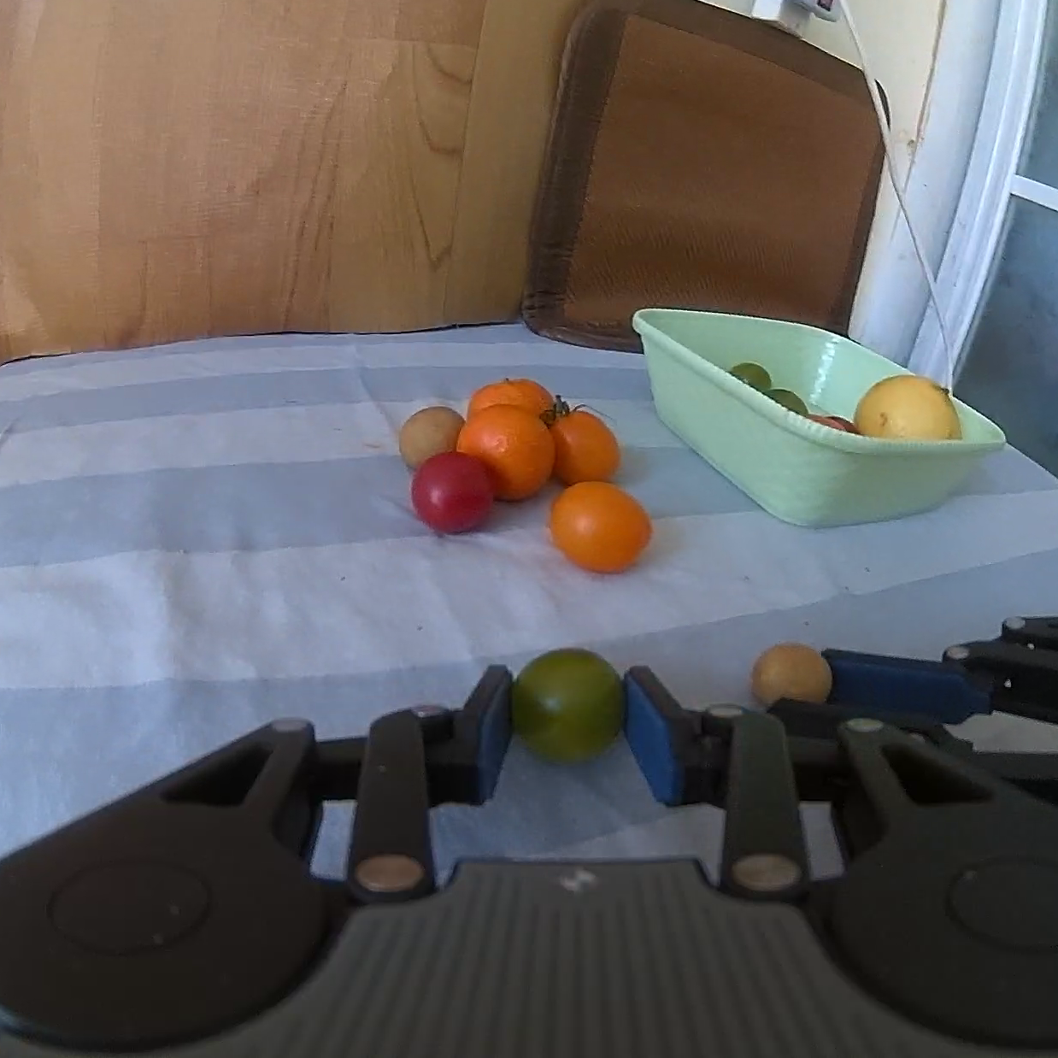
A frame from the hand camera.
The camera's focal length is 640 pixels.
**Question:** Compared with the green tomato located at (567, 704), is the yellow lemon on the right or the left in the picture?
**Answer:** Right.

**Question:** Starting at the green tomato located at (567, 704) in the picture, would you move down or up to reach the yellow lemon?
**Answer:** Up.

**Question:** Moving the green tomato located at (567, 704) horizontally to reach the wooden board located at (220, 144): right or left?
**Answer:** Left.

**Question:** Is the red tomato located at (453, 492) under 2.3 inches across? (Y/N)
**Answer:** Y.

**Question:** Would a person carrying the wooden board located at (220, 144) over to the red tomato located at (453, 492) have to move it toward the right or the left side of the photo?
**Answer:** Right.

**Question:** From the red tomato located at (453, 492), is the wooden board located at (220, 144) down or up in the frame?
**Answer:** Up.

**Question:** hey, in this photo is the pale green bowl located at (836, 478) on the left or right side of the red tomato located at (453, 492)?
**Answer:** Right.

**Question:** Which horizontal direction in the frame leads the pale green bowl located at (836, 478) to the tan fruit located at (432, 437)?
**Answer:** Left.

